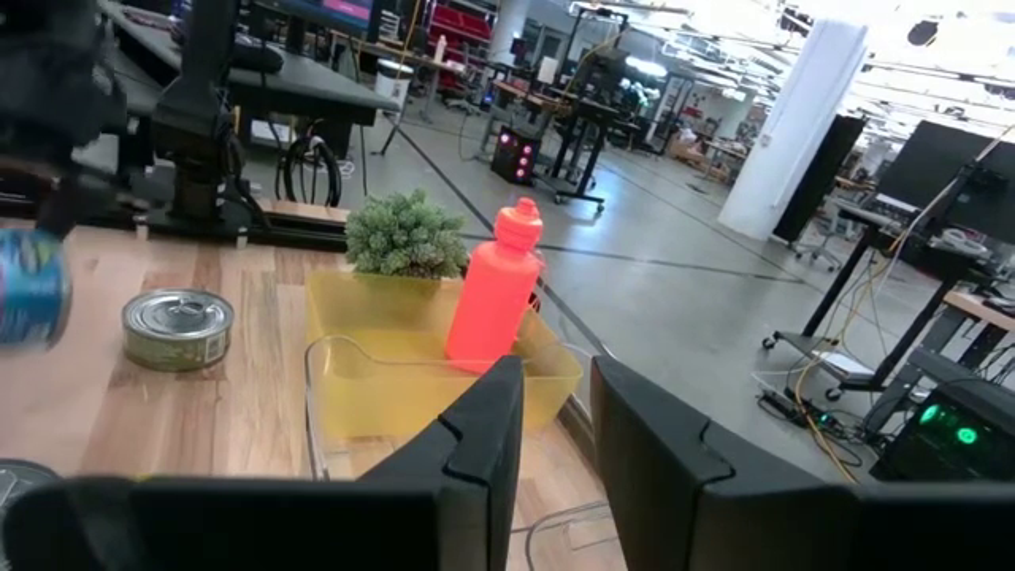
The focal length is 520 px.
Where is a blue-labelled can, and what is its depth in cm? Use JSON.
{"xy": [34, 264], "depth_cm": 30.7}
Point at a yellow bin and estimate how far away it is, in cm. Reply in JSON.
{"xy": [386, 381], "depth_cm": 41.8}
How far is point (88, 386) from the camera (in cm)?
40.1
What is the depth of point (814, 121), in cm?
526.3
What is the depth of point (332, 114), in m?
1.10
